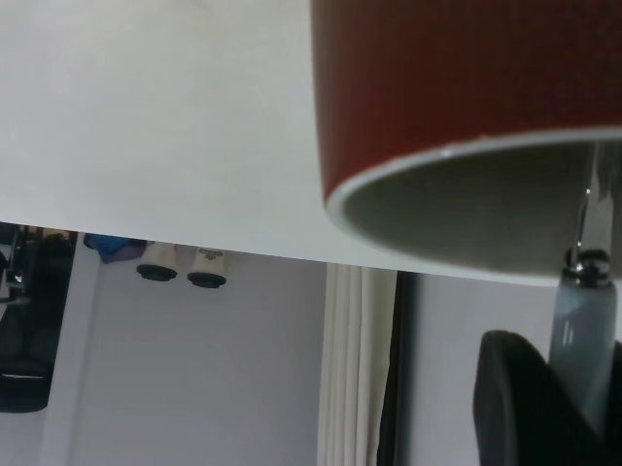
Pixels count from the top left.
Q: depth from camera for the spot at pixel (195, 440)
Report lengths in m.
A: approx. 1.344 meters
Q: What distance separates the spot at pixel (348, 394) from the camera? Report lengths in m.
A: approx. 0.946 meters
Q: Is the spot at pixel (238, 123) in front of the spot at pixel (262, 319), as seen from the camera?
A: yes
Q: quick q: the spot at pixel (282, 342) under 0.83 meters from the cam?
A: no
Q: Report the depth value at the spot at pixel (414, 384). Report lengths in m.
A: approx. 0.986 meters
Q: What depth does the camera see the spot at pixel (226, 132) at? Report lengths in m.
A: approx. 0.318 meters
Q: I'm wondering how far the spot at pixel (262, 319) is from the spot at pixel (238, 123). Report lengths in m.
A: approx. 1.090 meters
